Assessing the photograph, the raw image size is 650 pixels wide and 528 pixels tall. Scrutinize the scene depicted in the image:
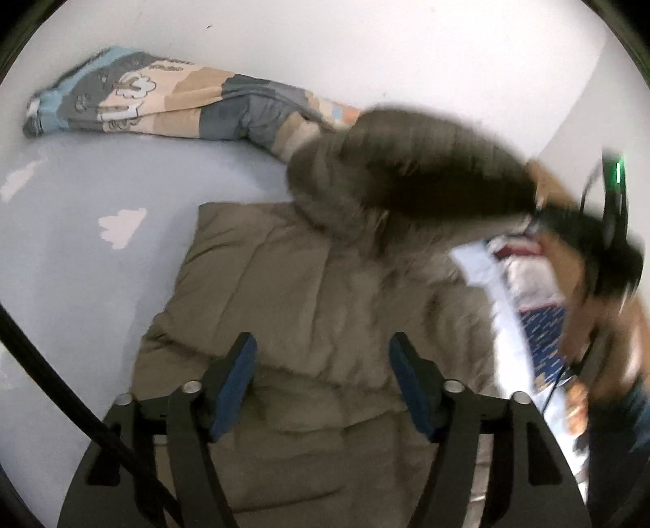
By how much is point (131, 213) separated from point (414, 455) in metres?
0.485

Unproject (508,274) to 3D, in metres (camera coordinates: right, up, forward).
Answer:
(0.588, -0.009, 0.639)

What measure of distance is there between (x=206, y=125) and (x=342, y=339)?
51.0 cm

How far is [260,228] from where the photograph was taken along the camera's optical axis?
0.871ft

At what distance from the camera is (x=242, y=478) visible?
141mm

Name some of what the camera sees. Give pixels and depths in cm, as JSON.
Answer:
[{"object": "olive padded jacket", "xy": [300, 276], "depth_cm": 23.4}]

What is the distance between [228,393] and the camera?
0.071 m

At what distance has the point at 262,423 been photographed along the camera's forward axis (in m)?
0.178

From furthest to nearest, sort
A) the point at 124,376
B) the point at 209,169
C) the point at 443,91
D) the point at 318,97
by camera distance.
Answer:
the point at 443,91 > the point at 318,97 > the point at 209,169 > the point at 124,376

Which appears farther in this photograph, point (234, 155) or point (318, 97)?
point (318, 97)

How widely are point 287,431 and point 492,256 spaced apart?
2.732ft

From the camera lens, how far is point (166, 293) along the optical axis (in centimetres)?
24.4

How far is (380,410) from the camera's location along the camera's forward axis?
212 millimetres

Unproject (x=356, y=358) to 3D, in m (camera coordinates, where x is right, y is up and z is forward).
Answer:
(0.028, -0.077, 0.209)

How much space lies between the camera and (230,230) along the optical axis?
9.68 inches

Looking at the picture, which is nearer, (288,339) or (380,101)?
(288,339)

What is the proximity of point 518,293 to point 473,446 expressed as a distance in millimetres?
795

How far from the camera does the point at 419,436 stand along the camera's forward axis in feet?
0.718
